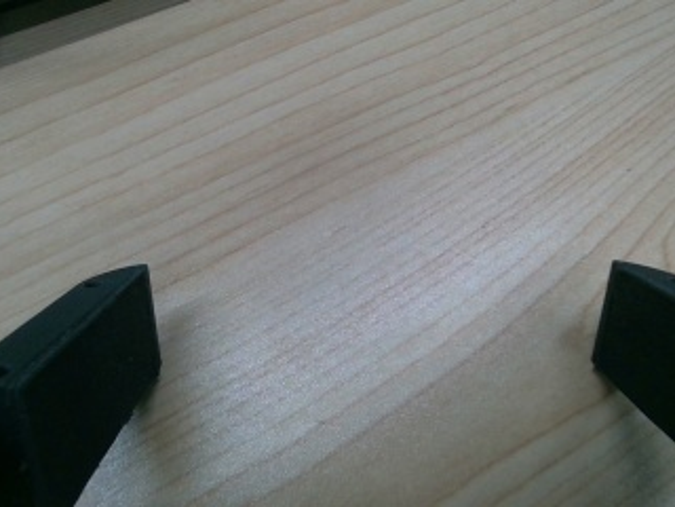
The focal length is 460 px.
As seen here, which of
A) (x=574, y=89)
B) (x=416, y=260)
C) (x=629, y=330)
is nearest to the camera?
(x=629, y=330)

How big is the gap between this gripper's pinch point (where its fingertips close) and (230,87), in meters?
0.060

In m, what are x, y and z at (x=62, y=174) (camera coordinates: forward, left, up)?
(0.103, 0.063, 0.018)

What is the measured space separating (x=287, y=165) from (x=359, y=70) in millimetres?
36

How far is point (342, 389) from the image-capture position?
83 mm

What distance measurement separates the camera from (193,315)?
0.089 m

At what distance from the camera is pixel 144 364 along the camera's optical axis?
0.230 feet

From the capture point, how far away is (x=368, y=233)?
3.87 inches

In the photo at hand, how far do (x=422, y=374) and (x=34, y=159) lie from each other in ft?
0.326

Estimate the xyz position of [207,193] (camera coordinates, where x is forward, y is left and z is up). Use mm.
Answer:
(102, 29, 14)

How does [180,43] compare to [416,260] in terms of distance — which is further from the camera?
[180,43]

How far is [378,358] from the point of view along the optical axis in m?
0.086

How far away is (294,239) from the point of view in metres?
0.097

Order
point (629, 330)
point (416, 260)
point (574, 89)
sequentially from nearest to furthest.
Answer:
point (629, 330) → point (416, 260) → point (574, 89)

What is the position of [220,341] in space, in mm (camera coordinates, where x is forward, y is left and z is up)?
(87, 22, -17)

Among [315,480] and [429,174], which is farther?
[429,174]

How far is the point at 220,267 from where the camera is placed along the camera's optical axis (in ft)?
0.307

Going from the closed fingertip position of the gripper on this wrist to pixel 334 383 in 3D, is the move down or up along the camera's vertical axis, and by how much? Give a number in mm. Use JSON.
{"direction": "down", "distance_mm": 17}

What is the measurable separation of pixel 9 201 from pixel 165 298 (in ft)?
0.147

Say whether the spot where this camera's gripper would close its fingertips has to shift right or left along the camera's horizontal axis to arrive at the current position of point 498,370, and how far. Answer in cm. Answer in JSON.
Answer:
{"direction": "right", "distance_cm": 2.2}

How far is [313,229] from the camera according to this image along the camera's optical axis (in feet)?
0.323

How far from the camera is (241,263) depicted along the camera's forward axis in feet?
0.309

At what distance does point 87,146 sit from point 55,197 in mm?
15

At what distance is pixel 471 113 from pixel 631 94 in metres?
0.044

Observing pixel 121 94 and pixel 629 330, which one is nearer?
pixel 629 330

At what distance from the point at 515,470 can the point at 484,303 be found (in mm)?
30

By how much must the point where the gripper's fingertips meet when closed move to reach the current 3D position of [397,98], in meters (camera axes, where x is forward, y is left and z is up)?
(0.004, -0.008, 0.046)
